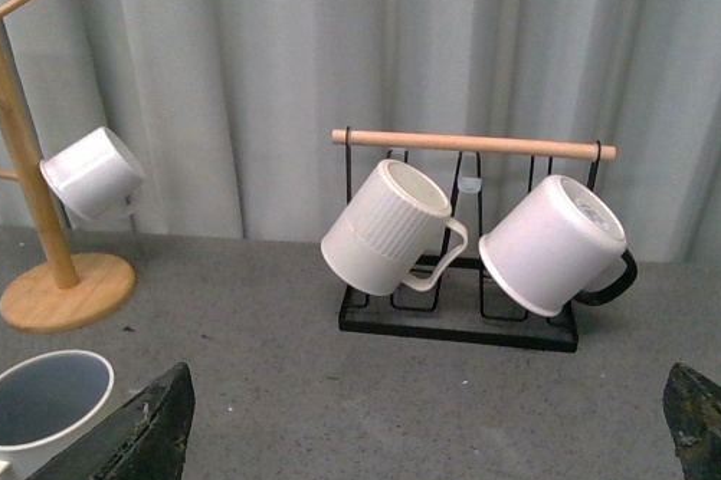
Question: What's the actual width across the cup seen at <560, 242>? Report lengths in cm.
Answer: 10.9

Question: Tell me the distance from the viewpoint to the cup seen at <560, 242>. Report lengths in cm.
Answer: 44.3

